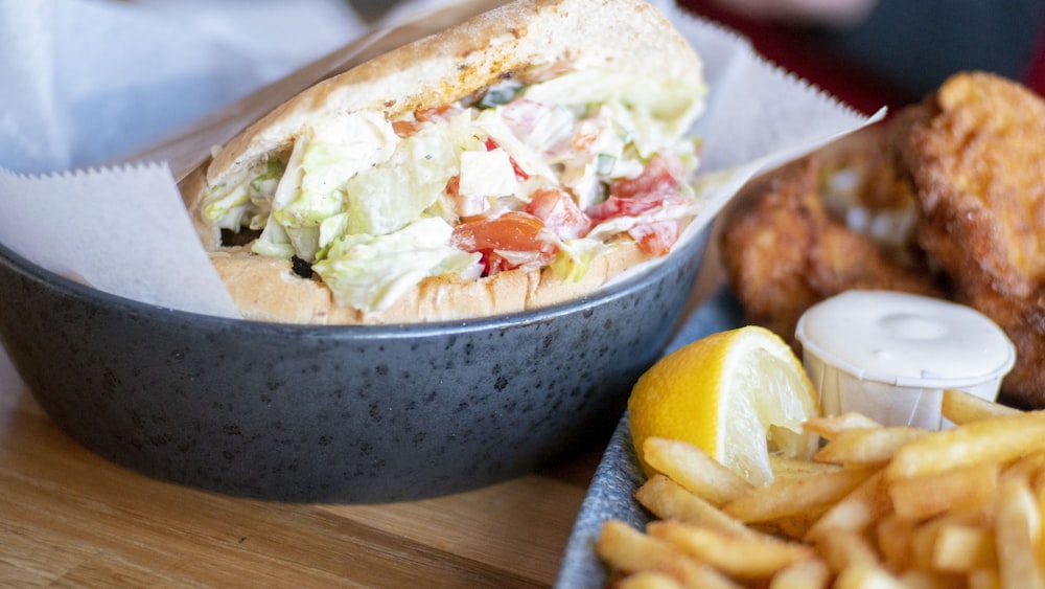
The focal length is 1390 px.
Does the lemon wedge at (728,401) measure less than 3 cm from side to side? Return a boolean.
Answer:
False
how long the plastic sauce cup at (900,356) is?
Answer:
6.4 cm
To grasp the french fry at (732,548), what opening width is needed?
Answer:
0.9 cm
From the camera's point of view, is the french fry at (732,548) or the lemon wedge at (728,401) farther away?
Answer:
The lemon wedge
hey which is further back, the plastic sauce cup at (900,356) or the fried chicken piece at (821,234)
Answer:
The fried chicken piece
